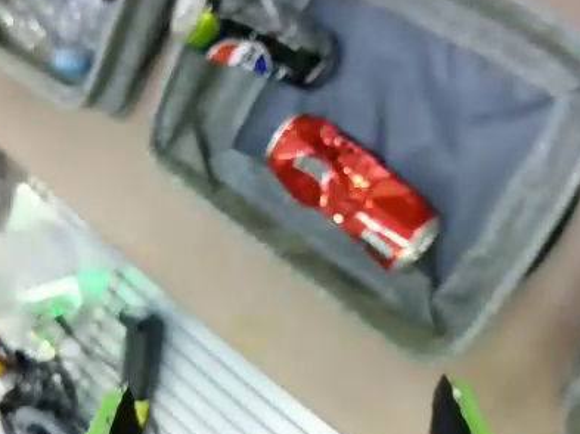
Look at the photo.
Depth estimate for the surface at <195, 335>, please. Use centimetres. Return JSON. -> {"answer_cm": 66.5}
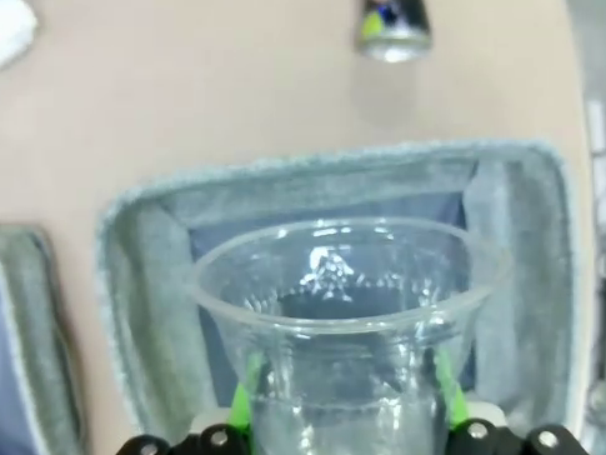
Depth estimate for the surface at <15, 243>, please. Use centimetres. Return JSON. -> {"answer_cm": 24.4}
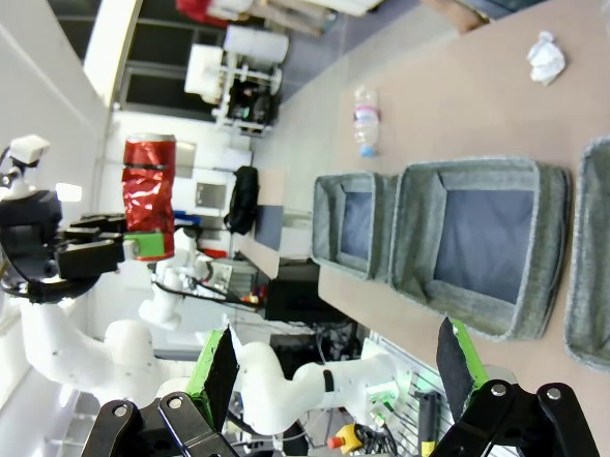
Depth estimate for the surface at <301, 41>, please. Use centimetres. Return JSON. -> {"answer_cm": 440.6}
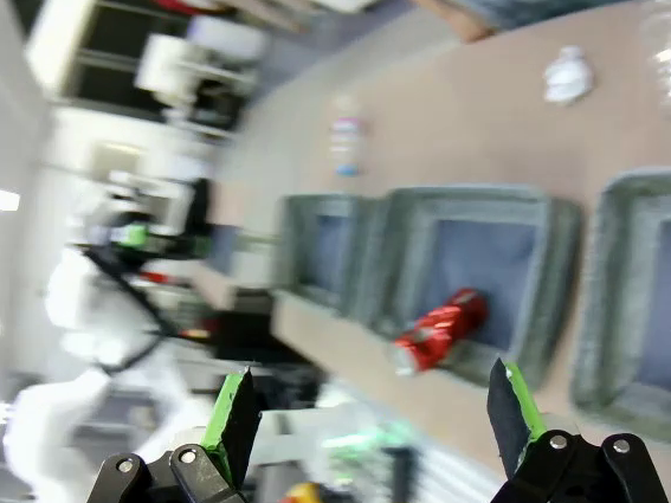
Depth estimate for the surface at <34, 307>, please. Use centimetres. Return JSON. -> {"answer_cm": 445.7}
